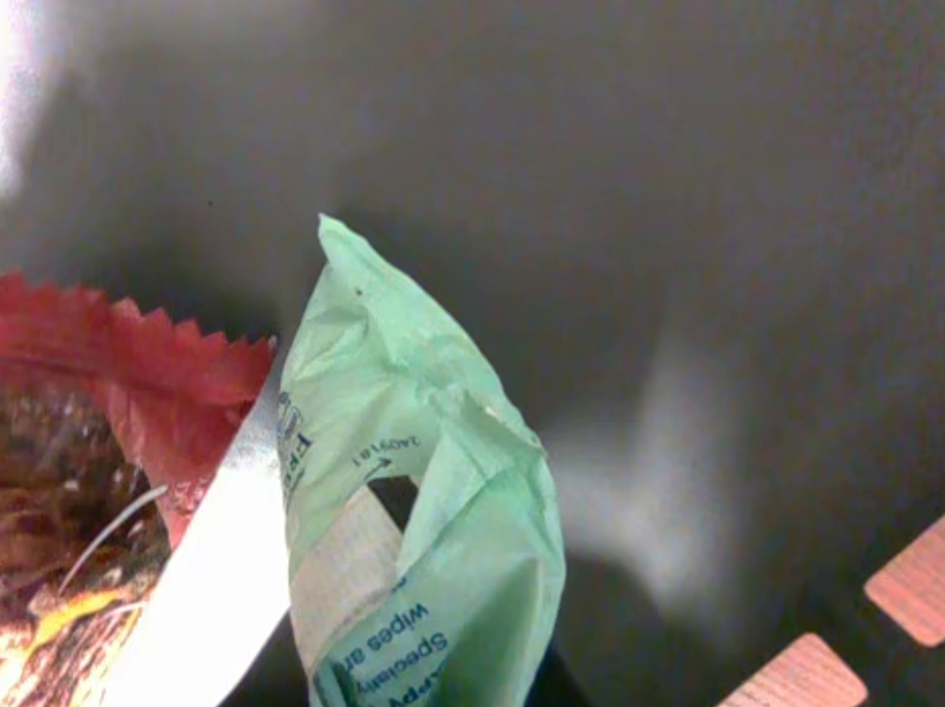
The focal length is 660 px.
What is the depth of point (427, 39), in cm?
8.4
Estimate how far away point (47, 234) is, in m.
0.09
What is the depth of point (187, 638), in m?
0.11
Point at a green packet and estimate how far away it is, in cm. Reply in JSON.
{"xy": [423, 527], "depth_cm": 6.3}
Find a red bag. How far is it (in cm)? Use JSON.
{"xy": [43, 409], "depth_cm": 7.4}
